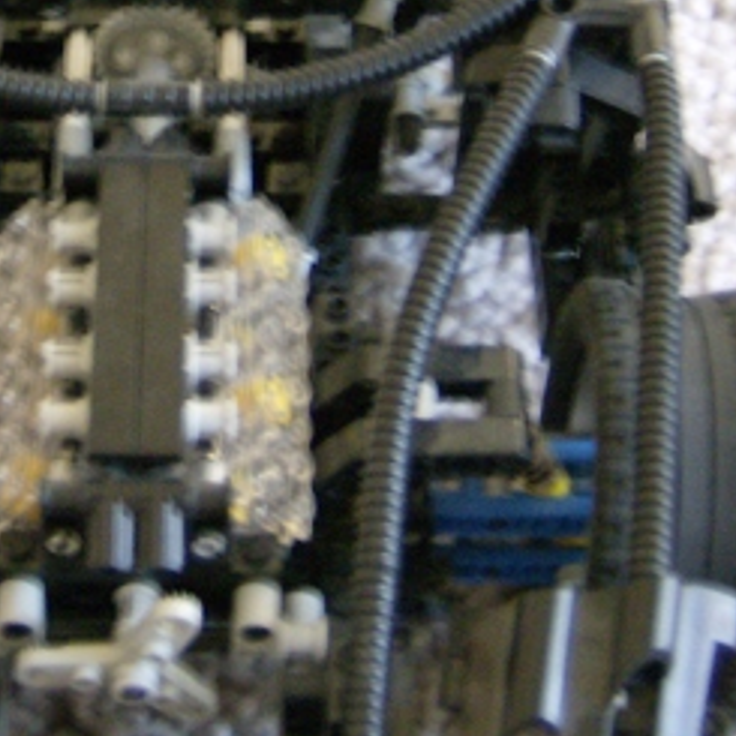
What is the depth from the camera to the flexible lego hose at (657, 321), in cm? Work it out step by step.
Edges: (661, 2), (657, 575)
Real size across the view ≈ 10.1 cm
Size in pixels = √((661 − 657)² + (575 − 2)²) = 573 px
Focal length ≈ 2200 px
Depth = focal length × real size / size in pixels = 2200 × 10.1 / 573 = 38.8 cm
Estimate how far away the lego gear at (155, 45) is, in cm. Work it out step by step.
Edges: (93, 44), (216, 44)
Real size across the view ≈ 2.6 cm
Size in pixels = 216 − 93 = 123 px
Depth = focal length × real size / size in pixels = 2200 × 2.6 / 123 = 46.5 cm
